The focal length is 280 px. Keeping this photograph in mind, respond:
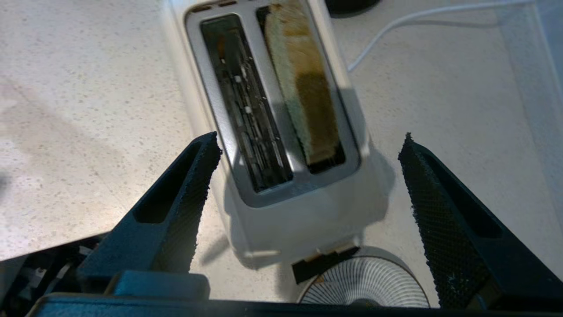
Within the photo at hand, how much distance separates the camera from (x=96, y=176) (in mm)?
324

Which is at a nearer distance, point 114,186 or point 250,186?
point 250,186

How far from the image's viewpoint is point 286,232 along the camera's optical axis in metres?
0.195

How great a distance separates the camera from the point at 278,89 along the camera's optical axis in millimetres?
206

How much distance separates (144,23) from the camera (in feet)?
1.134

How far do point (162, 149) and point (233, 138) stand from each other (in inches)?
7.17

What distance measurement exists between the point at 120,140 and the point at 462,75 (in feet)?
1.587

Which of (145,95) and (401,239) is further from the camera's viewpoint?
(401,239)

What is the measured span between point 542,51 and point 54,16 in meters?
0.645

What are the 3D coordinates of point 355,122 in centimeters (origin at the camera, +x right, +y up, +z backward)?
(5.4, 2.8, -21.0)

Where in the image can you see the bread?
(303, 88)

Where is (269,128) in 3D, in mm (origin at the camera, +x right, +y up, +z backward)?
(-10, 22, -202)

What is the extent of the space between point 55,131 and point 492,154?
1.918ft

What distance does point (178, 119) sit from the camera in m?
0.346

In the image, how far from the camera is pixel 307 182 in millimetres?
202

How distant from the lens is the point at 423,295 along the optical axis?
353 millimetres

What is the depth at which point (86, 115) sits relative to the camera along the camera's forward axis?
1.071 ft

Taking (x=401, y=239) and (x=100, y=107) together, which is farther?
(x=401, y=239)
